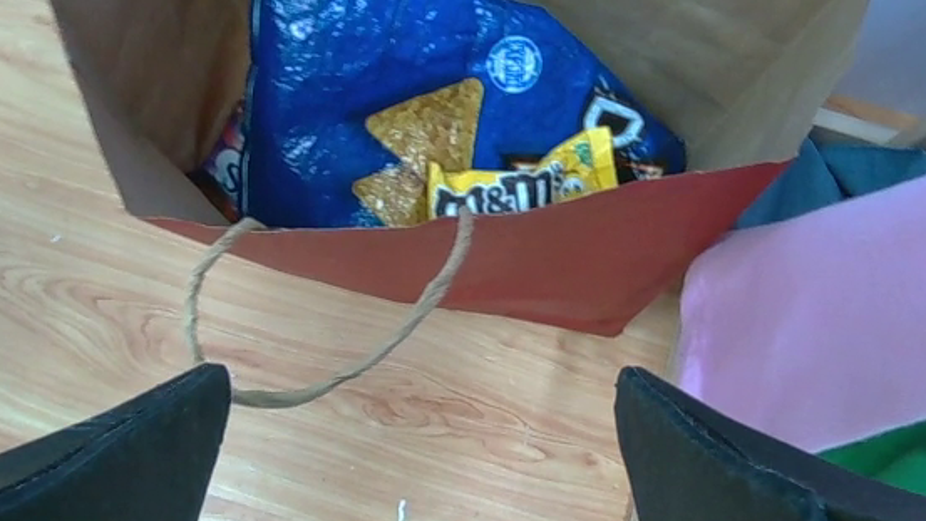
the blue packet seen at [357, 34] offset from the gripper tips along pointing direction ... 229mm
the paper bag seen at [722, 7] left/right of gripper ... Right
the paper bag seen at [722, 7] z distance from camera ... 312mm
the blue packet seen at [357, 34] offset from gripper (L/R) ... Left: 39mm
